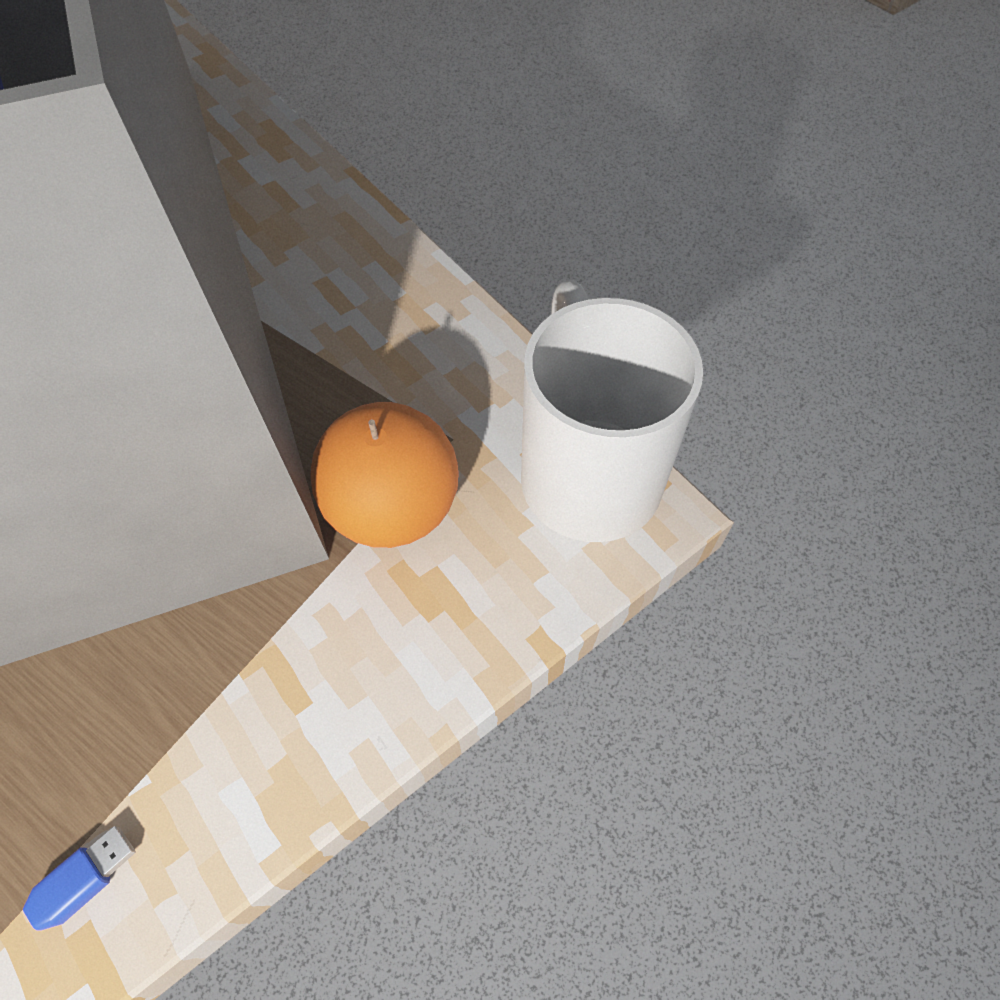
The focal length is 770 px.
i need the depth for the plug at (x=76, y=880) roughly 270 millimeters
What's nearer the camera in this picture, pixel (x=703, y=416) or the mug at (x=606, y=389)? the mug at (x=606, y=389)
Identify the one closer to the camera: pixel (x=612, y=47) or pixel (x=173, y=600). pixel (x=173, y=600)
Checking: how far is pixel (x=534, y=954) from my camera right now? roughly 1019 millimeters
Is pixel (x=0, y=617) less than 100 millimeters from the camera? no
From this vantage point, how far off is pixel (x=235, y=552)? roughly 311 millimeters
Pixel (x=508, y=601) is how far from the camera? roughly 332 millimeters
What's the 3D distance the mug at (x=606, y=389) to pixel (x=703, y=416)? roughly 1152 millimeters
